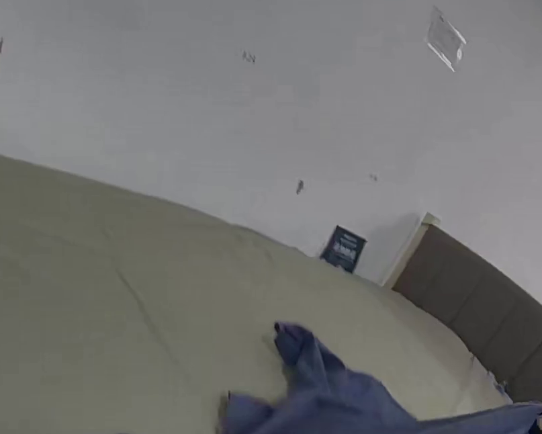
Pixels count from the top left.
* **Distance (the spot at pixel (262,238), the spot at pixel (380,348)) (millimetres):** 479
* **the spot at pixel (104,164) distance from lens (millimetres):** 952
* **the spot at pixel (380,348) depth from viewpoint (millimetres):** 770
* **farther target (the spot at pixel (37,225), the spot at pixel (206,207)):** spot at pixel (206,207)
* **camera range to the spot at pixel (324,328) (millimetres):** 690
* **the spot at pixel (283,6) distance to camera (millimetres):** 1037
